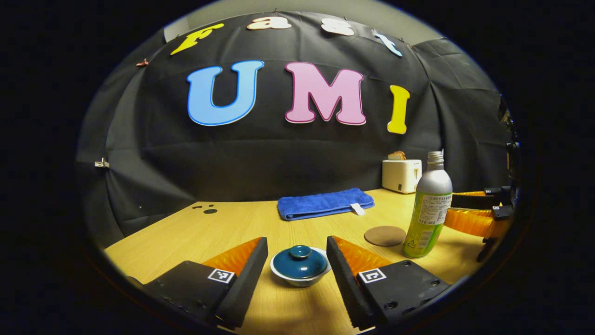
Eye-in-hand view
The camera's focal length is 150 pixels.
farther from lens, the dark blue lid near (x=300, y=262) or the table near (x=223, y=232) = table
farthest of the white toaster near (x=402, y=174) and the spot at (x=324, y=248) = white toaster near (x=402, y=174)
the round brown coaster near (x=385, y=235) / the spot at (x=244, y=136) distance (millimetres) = 540
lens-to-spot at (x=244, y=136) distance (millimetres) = 502
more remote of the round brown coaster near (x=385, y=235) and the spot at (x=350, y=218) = spot at (x=350, y=218)
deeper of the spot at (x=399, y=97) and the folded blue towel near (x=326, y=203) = spot at (x=399, y=97)
